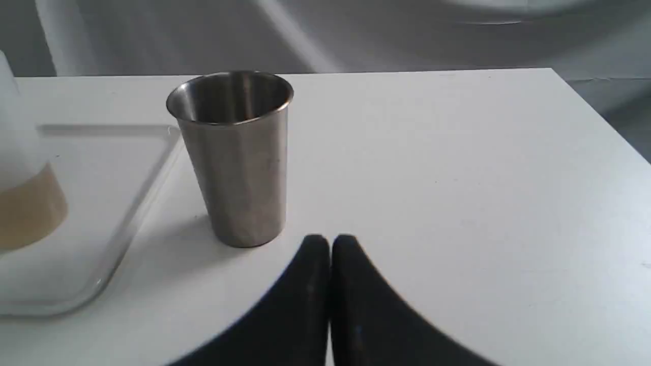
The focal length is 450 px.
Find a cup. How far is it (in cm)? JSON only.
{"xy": [236, 163], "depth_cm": 30.9}
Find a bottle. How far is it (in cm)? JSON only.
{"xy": [21, 193], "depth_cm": 34.9}
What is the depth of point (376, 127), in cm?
54.1
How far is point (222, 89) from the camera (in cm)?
34.5
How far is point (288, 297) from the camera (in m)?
0.083
